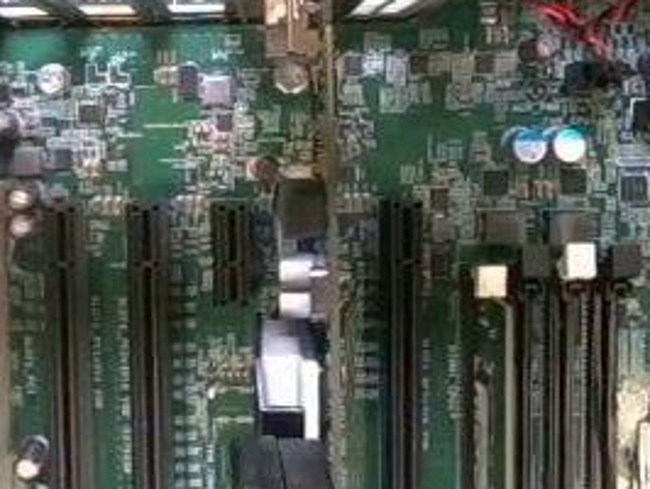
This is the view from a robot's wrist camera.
Question: From the camera, how far is pixel <98, 81>?
Options: 176.7 centimetres | 45.0 centimetres | 22.7 centimetres | 89.2 centimetres
Answer: 22.7 centimetres

Question: Can you tell how far pixel <111, 375> is from the camera?
Options: 151.2 centimetres | 43.8 centimetres | 81.4 centimetres | 23.6 centimetres
Answer: 23.6 centimetres

Question: What is the Euclidean distance between pixel <355, 463> and pixel <487, 424>?
Options: 0.7 centimetres | 0.3 centimetres | 3.3 centimetres | 1.5 centimetres
Answer: 3.3 centimetres

